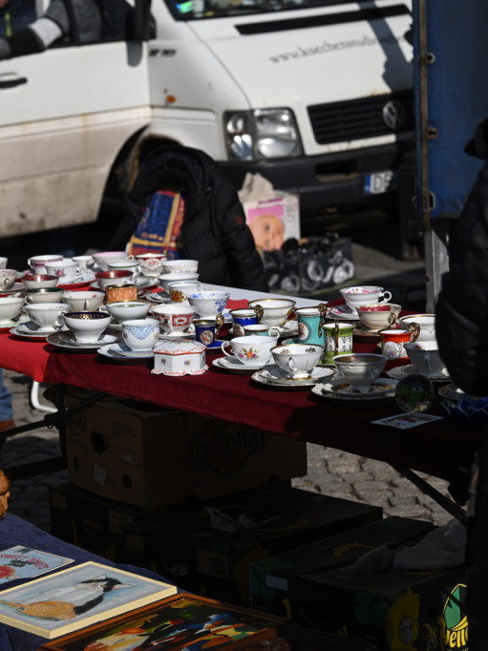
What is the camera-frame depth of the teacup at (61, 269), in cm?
471.9
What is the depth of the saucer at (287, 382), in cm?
310.5
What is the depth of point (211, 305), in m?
3.820
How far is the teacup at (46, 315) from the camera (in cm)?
392.6
